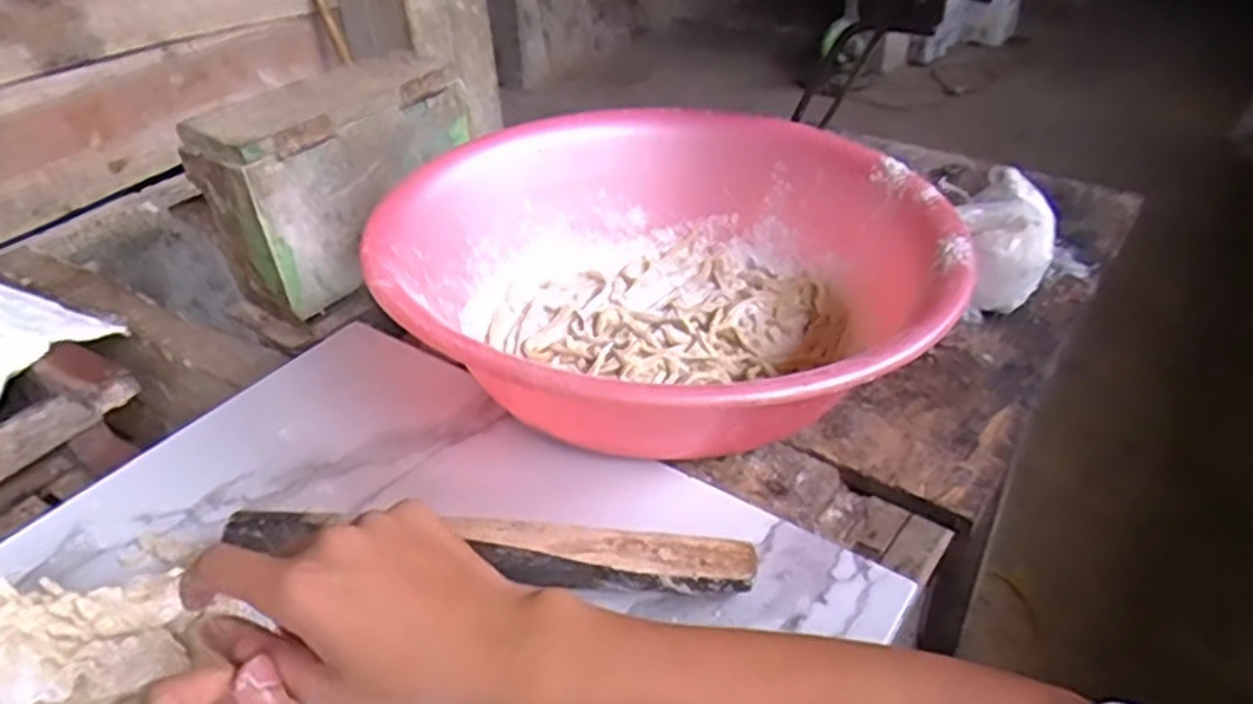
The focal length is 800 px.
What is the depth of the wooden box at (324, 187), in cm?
106.3
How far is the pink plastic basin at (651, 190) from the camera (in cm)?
61.1
